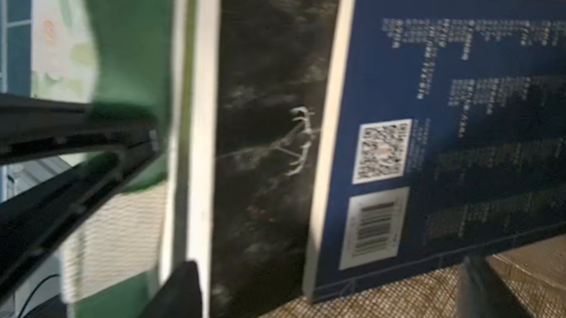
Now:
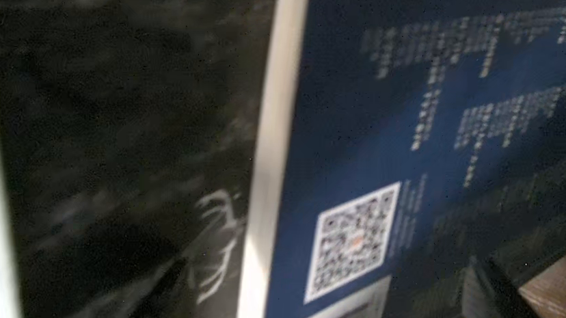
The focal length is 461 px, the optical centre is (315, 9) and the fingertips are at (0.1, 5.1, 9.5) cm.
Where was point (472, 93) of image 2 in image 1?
[458, 69]
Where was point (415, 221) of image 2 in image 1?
[424, 151]
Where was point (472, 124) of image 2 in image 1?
[460, 91]
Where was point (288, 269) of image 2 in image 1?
[343, 155]
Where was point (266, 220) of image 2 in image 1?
[331, 120]
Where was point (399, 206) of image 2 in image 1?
[411, 136]
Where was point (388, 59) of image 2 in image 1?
[399, 37]
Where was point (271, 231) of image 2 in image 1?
[333, 127]
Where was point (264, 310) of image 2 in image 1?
[328, 179]
